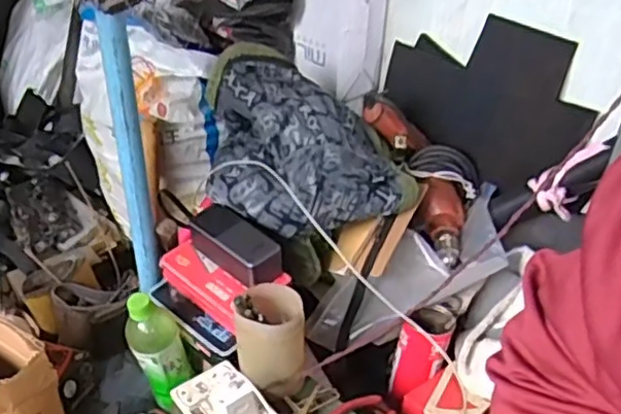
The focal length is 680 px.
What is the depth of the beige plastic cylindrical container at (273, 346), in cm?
81.2
